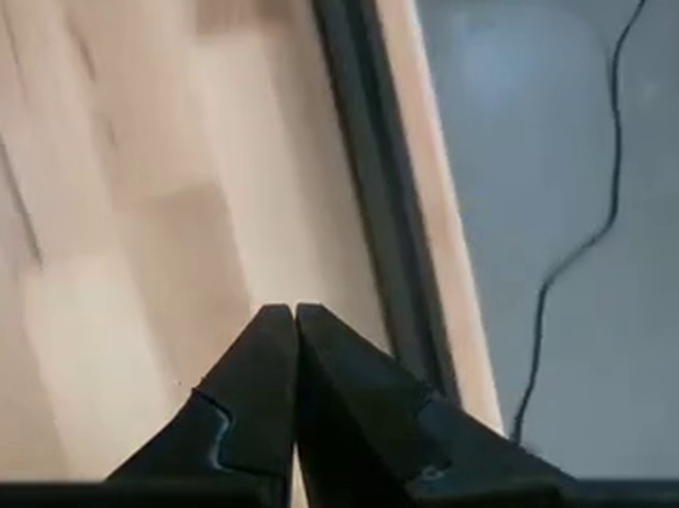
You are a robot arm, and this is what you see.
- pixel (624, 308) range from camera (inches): 54.1
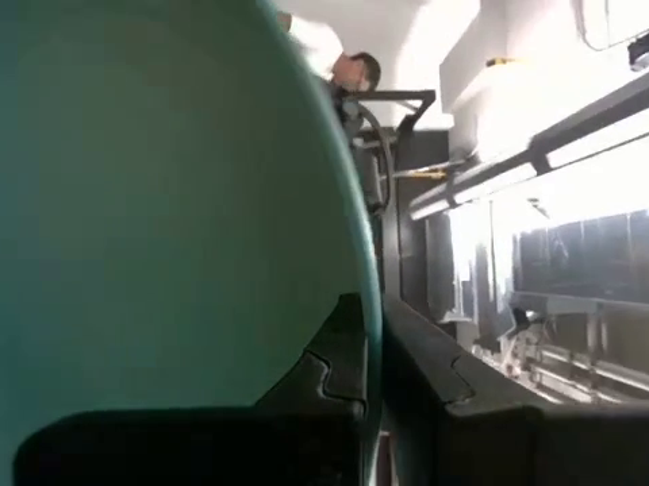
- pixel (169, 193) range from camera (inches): 5.3
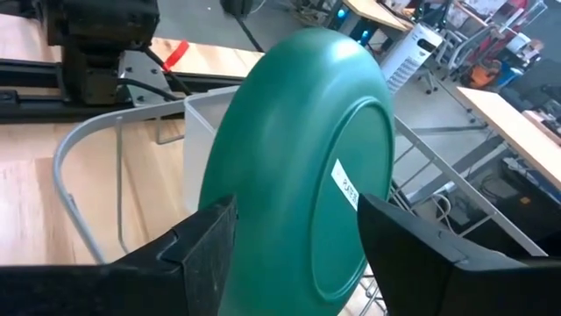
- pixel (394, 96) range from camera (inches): 128.4
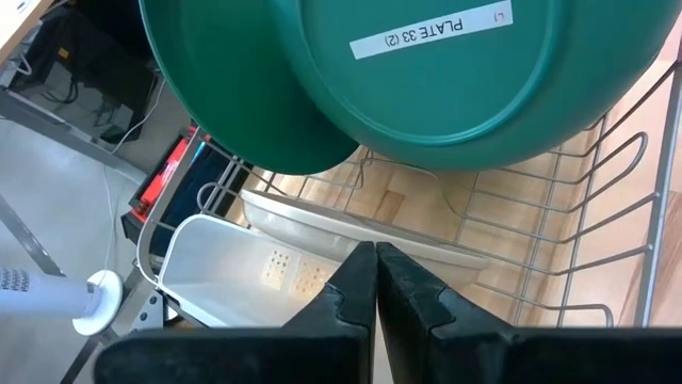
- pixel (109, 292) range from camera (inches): 62.7
